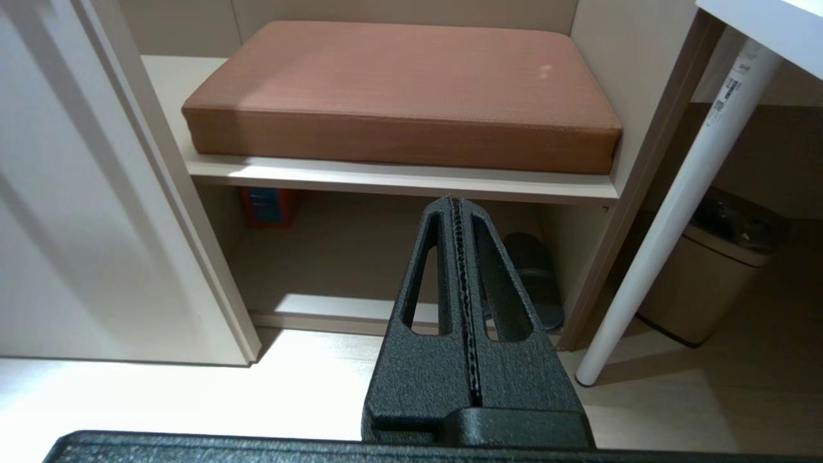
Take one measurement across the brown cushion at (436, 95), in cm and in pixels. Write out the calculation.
Real span ≈ 65.7 cm
Edges: (202, 83), (610, 105)
Apparent span = sqrt((610 - 202)^2 + (105 - 83)^2) = 409 px
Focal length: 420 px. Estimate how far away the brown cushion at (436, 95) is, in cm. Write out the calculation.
Distance from the camera = focal length * real span / apparent span = 420 * 65.7 / 409 = 67.5 cm
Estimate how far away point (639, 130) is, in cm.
56.4
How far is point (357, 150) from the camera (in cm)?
66.6
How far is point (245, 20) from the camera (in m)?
0.948
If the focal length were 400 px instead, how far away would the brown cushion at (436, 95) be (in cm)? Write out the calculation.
Distance from the camera = focal length * real span / apparent span = 400 * 65.7 / 409 = 64.3 cm
